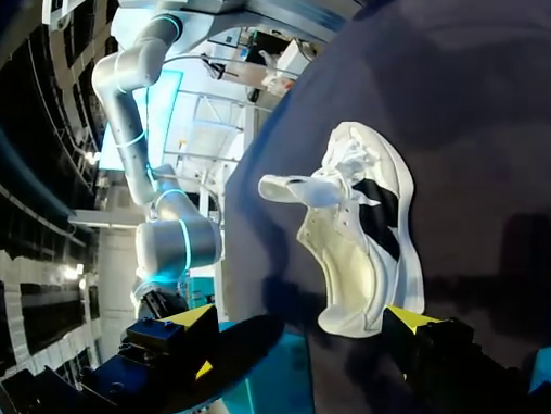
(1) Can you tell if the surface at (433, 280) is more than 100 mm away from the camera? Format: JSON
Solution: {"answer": true}
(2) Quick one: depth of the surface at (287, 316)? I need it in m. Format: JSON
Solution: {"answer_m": 0.489}
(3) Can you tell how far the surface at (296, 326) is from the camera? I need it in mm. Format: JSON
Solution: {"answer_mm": 453}
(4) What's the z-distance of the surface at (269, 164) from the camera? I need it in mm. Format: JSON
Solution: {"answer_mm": 666}
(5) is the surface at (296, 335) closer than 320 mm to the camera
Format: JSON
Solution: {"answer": false}
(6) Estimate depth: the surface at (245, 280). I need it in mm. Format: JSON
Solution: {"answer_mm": 765}
